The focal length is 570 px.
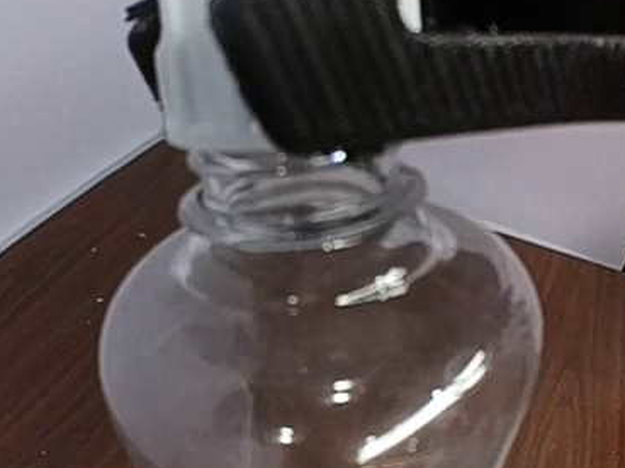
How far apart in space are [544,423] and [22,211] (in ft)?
2.054

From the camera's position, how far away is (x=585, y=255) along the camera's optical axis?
2.325 ft

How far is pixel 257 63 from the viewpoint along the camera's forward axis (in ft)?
0.145

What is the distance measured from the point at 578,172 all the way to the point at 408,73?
69.3 cm

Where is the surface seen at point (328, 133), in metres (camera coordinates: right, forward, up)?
(0.001, 0.048, 0.009)

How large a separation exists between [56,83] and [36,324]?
307 millimetres

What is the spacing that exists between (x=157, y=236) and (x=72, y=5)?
0.306 metres

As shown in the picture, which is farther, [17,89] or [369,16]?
[17,89]

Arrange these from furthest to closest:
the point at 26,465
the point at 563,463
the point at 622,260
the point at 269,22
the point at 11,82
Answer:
1. the point at 622,260
2. the point at 11,82
3. the point at 563,463
4. the point at 26,465
5. the point at 269,22

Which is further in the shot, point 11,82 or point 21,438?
point 11,82

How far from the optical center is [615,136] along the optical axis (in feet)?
2.014

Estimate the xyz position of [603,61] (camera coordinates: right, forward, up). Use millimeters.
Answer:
(30, 52, 18)

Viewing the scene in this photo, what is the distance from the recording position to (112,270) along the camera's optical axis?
23.09 inches

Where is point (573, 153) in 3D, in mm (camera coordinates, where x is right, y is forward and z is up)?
(320, 648, 100)

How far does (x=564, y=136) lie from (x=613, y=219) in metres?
0.131

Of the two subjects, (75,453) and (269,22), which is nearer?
(269,22)

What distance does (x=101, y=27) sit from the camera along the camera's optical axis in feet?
2.236

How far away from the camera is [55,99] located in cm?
64.8

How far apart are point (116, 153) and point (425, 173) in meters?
0.437

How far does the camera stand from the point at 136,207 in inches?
26.93

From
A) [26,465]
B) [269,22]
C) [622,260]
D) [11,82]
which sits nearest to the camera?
[269,22]

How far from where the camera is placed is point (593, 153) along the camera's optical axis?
63.7cm

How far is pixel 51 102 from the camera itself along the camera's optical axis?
0.647 m
